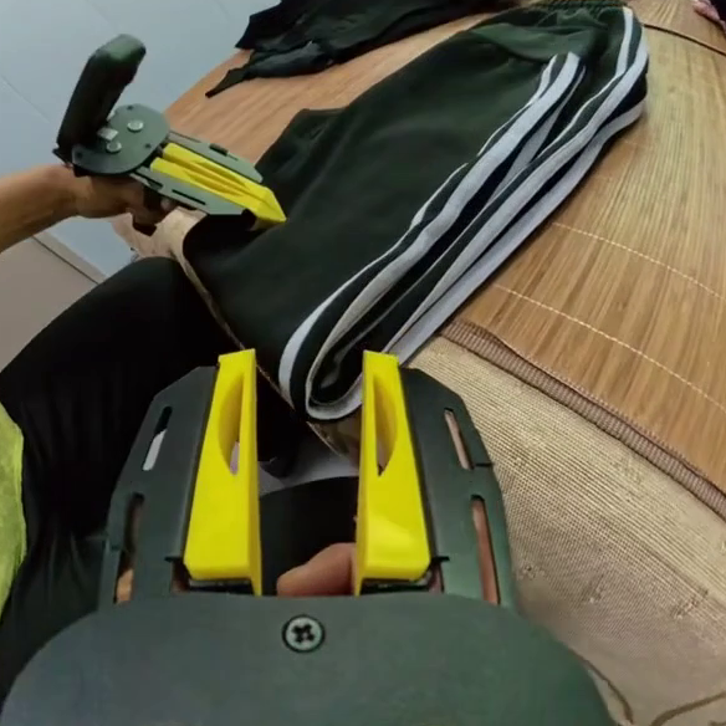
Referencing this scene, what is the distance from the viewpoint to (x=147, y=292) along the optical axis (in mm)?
346

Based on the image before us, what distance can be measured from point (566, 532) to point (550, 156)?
210 millimetres

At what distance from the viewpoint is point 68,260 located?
1.297 metres

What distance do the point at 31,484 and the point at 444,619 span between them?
36.5cm

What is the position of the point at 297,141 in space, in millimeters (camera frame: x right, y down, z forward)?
(-60, -227, 309)

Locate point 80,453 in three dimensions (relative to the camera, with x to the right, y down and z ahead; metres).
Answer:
(-0.279, 0.090, 0.263)

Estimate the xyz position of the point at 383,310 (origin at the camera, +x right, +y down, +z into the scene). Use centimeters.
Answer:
(1.1, -2.8, 18.4)

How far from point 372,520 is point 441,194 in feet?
0.591

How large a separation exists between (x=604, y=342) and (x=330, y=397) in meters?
0.144

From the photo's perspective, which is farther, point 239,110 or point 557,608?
point 239,110

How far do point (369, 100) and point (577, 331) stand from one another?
0.848 ft

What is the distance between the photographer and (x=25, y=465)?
8.46 inches

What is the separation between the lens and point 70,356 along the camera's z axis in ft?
0.934

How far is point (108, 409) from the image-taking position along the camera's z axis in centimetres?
29.4

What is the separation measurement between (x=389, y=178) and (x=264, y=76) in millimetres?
756

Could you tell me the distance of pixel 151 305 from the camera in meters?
0.342

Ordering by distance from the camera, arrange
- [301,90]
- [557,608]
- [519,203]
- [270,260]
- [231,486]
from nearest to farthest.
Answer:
[231,486], [557,608], [519,203], [270,260], [301,90]

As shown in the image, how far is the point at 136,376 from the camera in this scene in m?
0.319

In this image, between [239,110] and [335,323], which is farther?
[239,110]

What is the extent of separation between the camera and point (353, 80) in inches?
17.20

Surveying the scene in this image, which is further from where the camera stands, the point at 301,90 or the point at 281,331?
the point at 301,90

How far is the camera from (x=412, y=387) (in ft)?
0.334

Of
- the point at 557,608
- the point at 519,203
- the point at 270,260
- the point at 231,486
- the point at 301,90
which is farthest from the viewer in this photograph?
the point at 301,90
